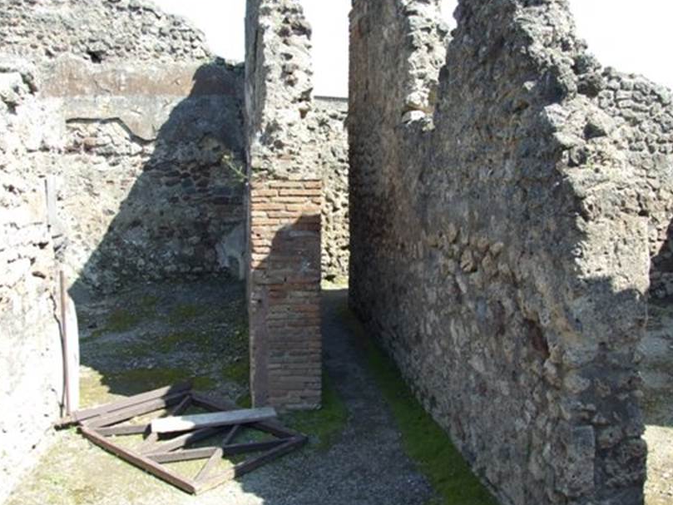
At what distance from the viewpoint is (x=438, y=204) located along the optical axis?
5991 millimetres

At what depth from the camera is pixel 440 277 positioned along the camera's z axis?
5.99m

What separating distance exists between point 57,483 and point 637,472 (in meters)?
3.82

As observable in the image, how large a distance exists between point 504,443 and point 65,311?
3820 millimetres

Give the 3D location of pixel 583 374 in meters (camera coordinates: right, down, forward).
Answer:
(1.18, 0.59, 3.77)

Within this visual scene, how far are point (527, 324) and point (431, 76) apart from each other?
3340 millimetres

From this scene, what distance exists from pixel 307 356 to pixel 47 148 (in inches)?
105

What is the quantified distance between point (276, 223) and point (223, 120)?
17.5ft

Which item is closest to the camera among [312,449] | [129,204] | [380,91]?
[312,449]

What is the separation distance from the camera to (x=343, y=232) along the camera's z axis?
42.1ft

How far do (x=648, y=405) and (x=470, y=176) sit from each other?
2925 mm

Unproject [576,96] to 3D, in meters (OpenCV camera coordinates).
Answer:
(1.27, -0.83, 4.14)

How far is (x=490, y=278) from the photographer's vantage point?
4.88m

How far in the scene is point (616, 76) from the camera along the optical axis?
10.6m

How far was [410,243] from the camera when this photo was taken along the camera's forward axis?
6975mm

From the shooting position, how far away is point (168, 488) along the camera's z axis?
5.41 m

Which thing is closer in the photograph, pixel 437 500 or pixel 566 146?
pixel 566 146

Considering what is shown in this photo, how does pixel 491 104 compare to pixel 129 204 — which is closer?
pixel 491 104

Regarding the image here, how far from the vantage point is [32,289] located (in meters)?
5.87

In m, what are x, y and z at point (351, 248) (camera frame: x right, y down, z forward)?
(0.20, -0.06, 10.31)

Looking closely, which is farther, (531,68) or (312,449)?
(312,449)

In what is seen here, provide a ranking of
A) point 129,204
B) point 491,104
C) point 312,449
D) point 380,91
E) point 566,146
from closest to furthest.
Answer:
point 566,146 < point 491,104 < point 312,449 < point 380,91 < point 129,204

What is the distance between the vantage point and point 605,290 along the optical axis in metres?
3.74
